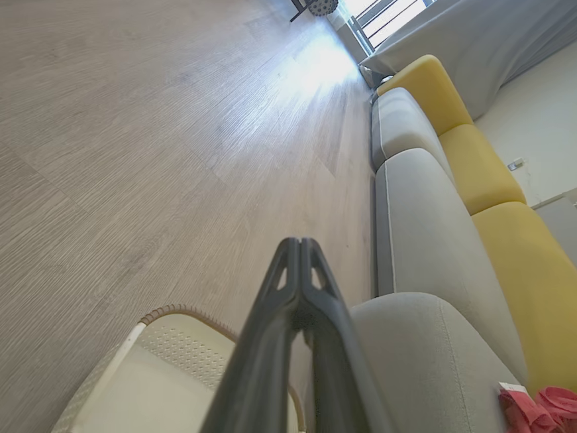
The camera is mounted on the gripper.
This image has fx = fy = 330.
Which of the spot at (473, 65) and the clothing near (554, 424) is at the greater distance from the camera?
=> The spot at (473, 65) is further.
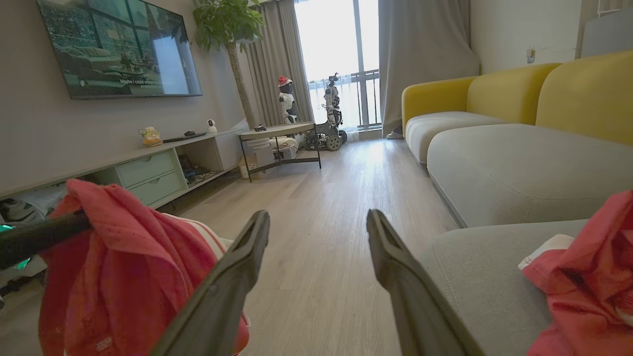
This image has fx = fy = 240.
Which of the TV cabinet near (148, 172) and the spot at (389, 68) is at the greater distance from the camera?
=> The spot at (389, 68) is further.
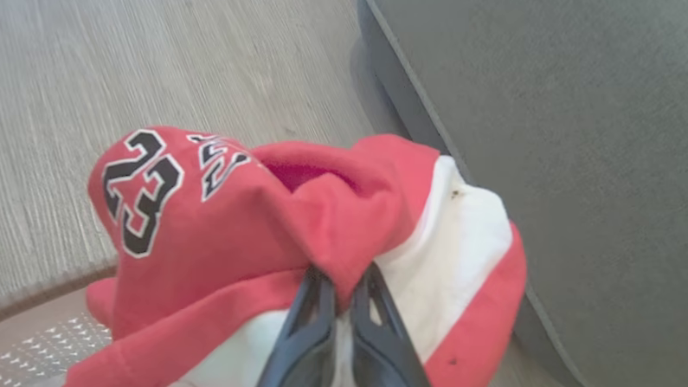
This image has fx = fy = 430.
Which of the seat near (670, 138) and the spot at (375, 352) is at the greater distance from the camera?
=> The seat near (670, 138) is further.
